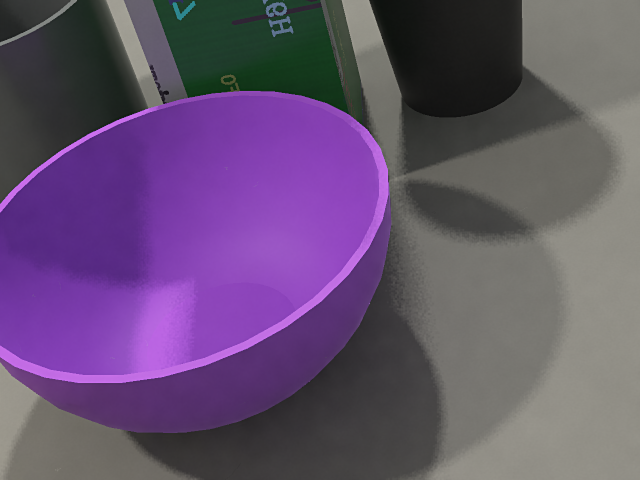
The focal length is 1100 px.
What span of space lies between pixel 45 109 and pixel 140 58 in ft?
0.448

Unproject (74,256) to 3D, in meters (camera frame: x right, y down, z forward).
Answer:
(-0.091, 0.006, 0.408)

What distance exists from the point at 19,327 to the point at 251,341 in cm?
10.7

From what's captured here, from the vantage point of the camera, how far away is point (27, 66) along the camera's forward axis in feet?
1.417

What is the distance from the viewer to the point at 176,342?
397 millimetres

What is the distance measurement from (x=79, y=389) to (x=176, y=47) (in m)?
0.147

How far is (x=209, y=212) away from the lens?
1.394 ft

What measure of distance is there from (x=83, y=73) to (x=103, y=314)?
106 millimetres

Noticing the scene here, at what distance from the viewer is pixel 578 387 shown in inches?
13.62

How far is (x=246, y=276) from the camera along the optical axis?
16.35 inches

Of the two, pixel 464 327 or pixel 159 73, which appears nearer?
pixel 464 327

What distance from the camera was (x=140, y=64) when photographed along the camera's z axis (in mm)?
568

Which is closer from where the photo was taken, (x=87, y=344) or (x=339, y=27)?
(x=87, y=344)

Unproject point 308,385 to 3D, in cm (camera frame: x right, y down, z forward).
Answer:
(-0.4, 4.9, 37.3)

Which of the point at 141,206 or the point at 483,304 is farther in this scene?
the point at 141,206

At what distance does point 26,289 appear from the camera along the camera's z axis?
38.8cm

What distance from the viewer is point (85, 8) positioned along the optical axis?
44.4 cm

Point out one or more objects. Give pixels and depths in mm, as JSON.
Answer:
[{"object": "bowl", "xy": [192, 260], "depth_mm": 423}]
